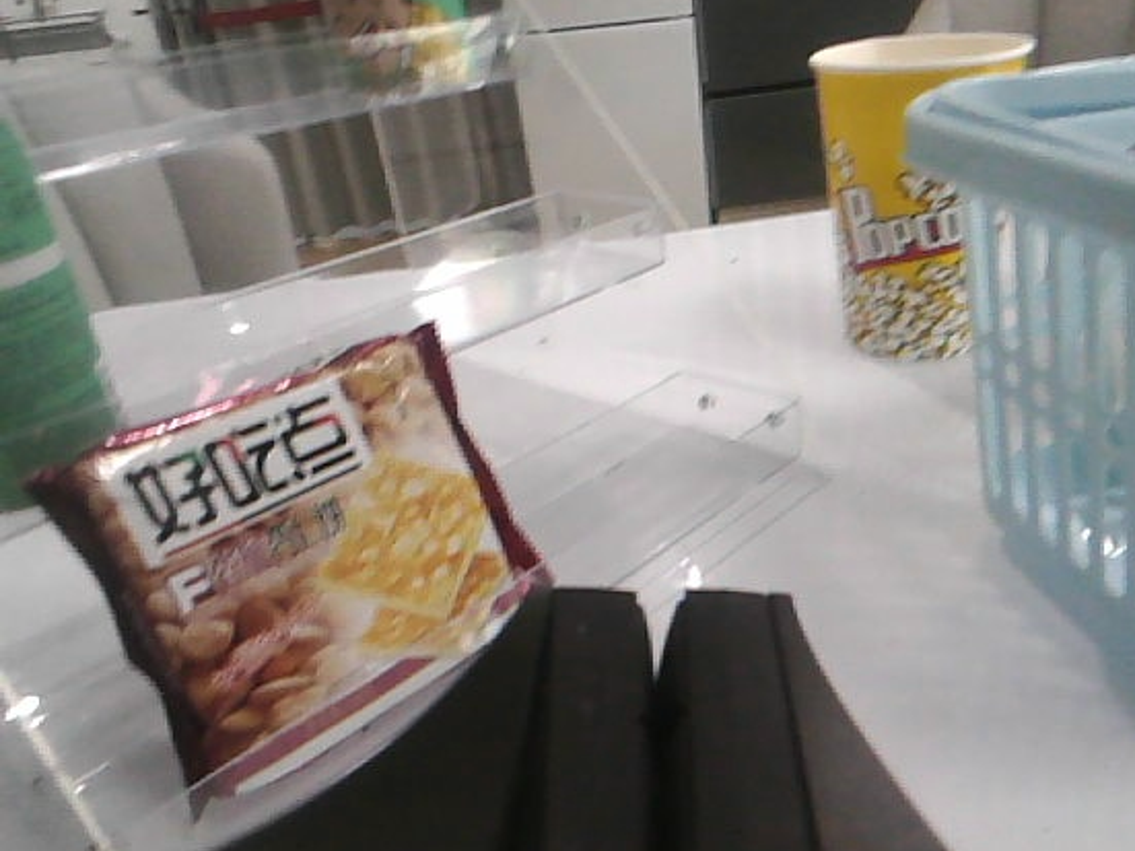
- So to get the maroon snack packet to the popcorn cup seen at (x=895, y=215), are we moving it closer to the camera or farther from the camera?
- farther
- Is the maroon snack packet under 2 in across?
- no
- Taking the popcorn cup as the reference point, is the maroon snack packet to the right or to the left in the picture?
- left
- The maroon snack packet doesn't move. Which direction in the frame, up or down, does the popcorn cup have to travel to reach it?
- down
